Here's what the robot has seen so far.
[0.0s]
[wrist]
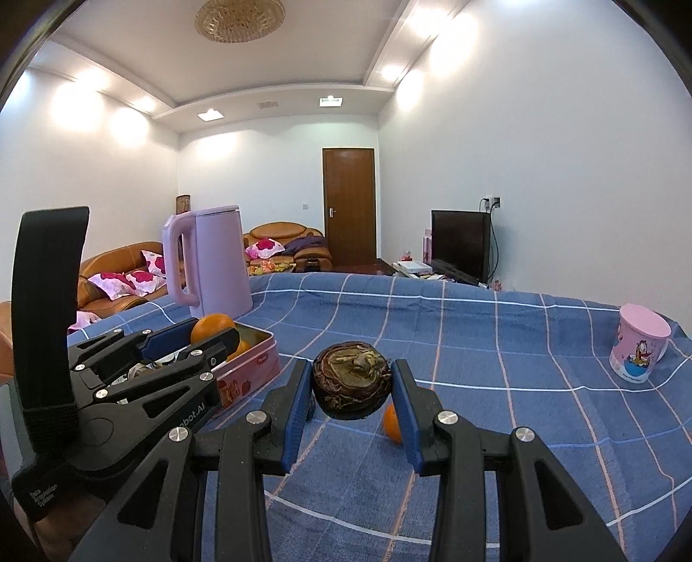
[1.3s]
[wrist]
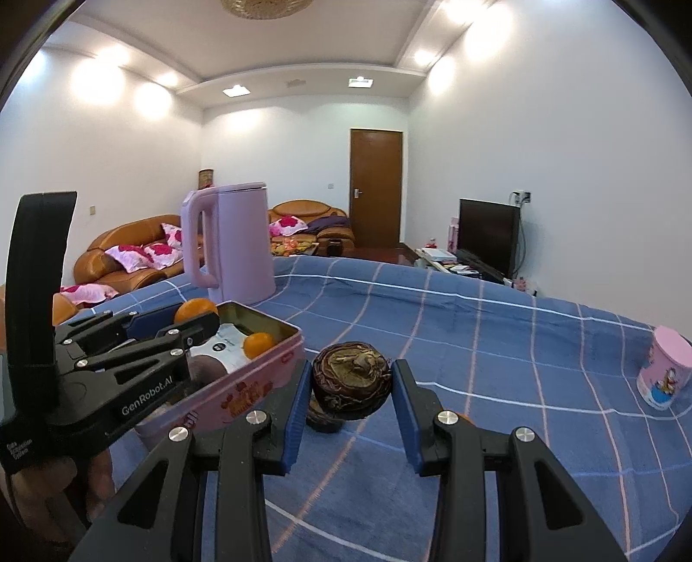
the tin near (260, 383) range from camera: 9.0in
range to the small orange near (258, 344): 11.1in
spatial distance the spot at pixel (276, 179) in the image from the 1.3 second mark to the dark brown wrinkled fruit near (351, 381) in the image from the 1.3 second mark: 174.0in
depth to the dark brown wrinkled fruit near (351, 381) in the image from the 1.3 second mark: 4.2in
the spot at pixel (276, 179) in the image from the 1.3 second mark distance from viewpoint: 153.4in
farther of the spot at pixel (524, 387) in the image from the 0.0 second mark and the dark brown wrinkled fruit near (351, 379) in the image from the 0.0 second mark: The spot at pixel (524, 387) in the image from the 0.0 second mark
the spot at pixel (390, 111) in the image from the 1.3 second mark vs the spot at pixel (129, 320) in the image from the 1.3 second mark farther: The spot at pixel (390, 111) in the image from the 1.3 second mark
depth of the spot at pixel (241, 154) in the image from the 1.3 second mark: 145.7in
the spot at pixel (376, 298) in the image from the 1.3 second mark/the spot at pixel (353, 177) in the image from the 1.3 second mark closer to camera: The spot at pixel (376, 298) in the image from the 1.3 second mark
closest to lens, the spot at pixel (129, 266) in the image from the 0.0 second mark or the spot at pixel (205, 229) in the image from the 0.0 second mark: The spot at pixel (205, 229) in the image from the 0.0 second mark
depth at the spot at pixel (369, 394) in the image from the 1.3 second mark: 4.1in
